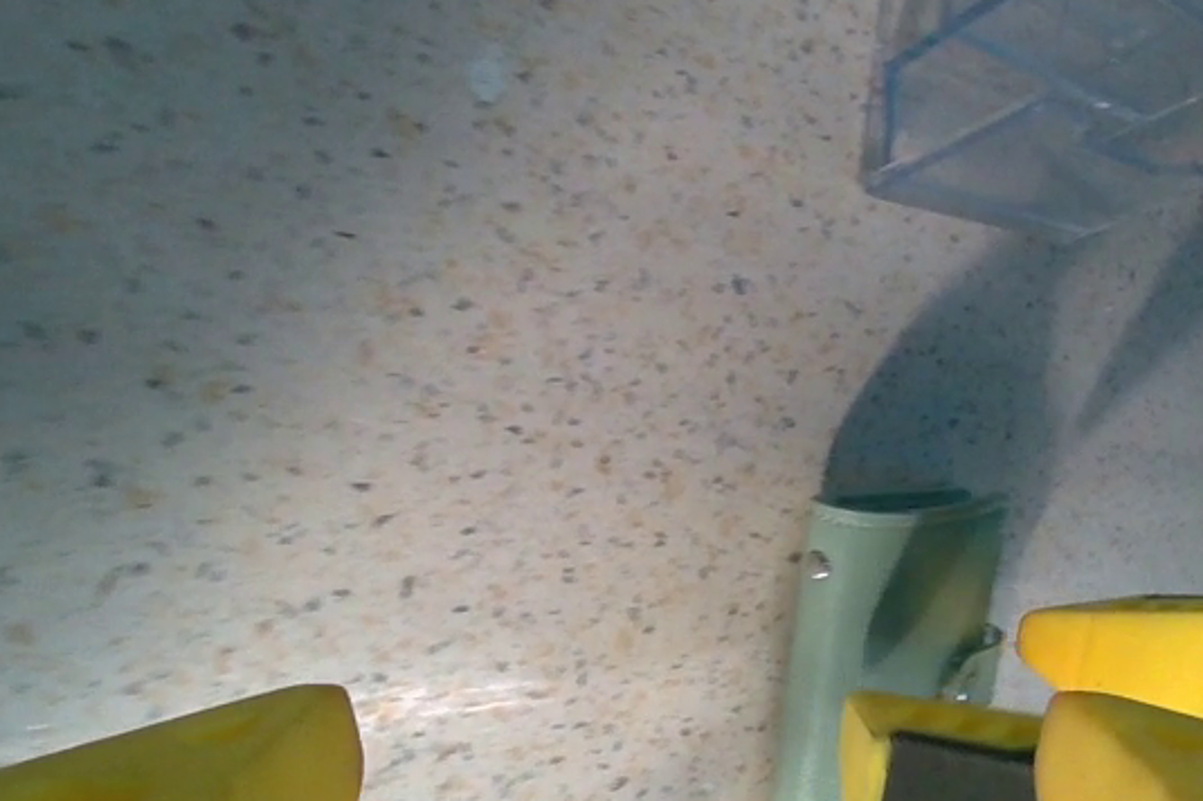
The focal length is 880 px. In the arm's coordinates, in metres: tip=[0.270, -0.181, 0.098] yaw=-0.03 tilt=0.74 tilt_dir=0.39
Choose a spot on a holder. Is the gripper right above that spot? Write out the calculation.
Holder: at (887, 653)
Where the gripper would land: (388, 530)
Gap right in the image ~ 0.118 m
Gap up in the image ~ -0.051 m
Image right, in the arm's axes = (cos(yaw), sin(yaw)) = (cos(-0.03), sin(-0.03)) = (1.000, -0.030)
Image up, in the arm's axes = (-sin(yaw), cos(yaw)) = (0.030, 1.000)
Move = gap right * image right + gap up * image up = 0.118 * (1.000, -0.030) + (-0.051) * (0.030, 1.000) = (0.116, -0.055) m
Goal = tip + move = (0.270, -0.181) + (0.116, -0.055) = (0.386, -0.236) m
Length of the move = sqrt(0.116**2 + (-0.055)**2) = 0.128 m
Lined up (within 0.02 m)? 0.128 >= 0.02, so no
